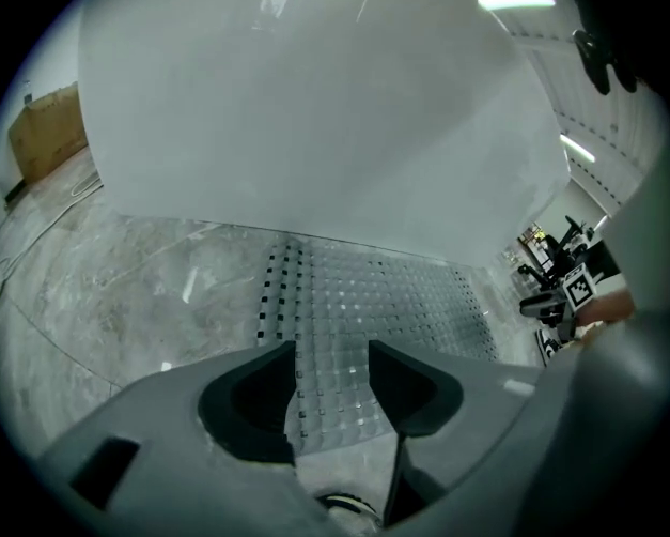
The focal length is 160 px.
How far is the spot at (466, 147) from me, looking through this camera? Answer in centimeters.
Approximately 22.7 cm.
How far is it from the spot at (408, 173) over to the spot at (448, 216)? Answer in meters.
roughly 0.189 m
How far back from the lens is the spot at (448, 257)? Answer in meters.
About 0.502 m from the camera.
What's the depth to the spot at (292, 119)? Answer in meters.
Maybe 0.185 m.
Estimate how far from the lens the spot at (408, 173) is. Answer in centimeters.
Approximately 27.4 cm.
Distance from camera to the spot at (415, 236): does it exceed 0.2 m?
Yep.
